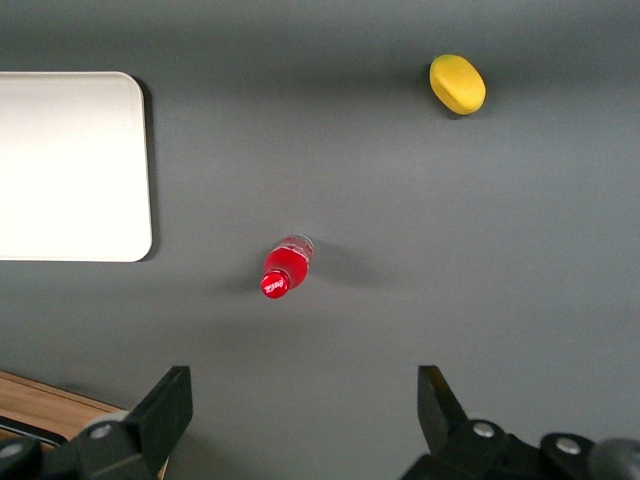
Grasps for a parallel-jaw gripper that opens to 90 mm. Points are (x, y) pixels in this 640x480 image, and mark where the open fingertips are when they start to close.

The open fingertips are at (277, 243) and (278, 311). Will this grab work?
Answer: Yes

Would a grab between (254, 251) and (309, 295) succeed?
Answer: Yes

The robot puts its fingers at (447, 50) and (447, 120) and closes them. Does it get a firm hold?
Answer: Yes

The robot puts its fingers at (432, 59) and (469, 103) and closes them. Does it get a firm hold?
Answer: No

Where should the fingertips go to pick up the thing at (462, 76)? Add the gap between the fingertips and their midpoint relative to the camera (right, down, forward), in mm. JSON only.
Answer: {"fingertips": [[439, 116], [469, 55]], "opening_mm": 85, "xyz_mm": [172, -204, 506]}

